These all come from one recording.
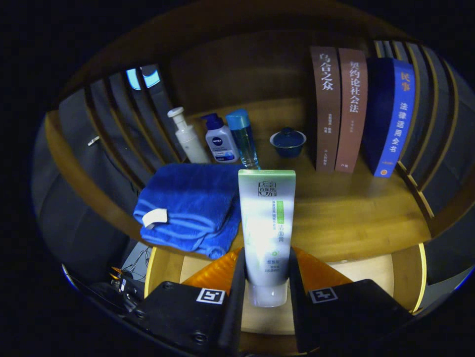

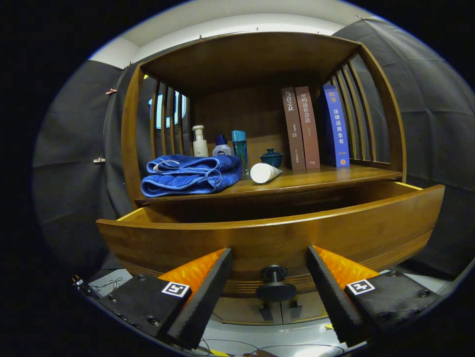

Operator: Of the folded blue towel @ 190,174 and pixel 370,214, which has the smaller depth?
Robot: pixel 370,214
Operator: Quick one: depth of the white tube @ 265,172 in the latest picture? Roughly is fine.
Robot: around 27 cm
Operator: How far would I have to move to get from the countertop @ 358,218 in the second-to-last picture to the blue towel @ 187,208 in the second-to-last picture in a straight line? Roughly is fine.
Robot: around 26 cm
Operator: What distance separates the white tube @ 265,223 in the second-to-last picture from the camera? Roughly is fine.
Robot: around 11 cm
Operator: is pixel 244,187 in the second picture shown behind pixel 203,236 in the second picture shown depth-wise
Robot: yep
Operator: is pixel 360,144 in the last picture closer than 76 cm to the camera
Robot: yep
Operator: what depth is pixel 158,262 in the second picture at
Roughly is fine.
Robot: around 16 cm
